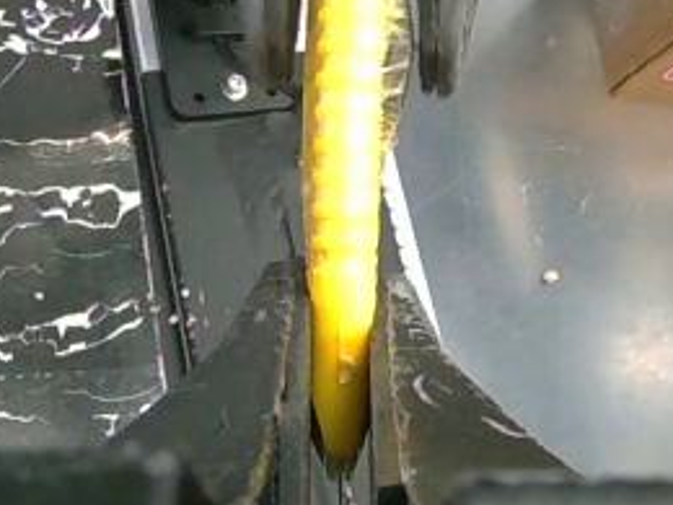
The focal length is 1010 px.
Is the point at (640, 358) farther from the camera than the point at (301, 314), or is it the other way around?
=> The point at (640, 358)
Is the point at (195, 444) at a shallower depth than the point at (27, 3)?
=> Yes
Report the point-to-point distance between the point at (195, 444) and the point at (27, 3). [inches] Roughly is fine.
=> 20 inches
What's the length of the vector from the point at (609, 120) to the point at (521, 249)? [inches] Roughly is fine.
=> 4 inches
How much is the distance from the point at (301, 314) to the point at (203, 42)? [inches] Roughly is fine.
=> 18 inches
